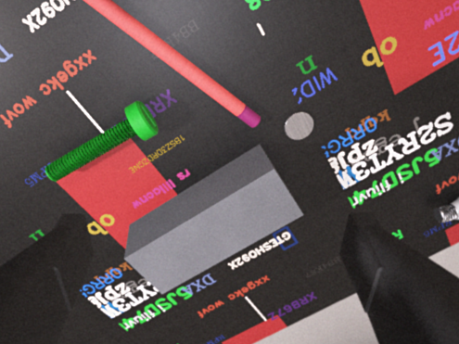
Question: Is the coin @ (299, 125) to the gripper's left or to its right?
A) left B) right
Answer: B

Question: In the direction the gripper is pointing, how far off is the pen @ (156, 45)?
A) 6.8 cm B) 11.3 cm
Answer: B

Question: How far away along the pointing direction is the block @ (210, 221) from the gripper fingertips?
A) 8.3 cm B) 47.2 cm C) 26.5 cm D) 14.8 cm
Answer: A

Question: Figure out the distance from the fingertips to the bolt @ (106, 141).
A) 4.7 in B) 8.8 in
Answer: A

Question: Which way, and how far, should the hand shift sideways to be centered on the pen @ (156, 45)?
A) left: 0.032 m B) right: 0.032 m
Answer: A

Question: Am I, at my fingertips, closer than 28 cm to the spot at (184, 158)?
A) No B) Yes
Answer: B

